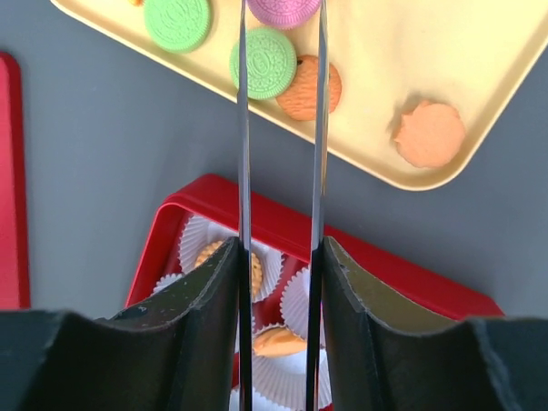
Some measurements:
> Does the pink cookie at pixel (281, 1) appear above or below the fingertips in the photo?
above
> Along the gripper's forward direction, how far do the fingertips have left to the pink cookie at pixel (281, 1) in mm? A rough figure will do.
101
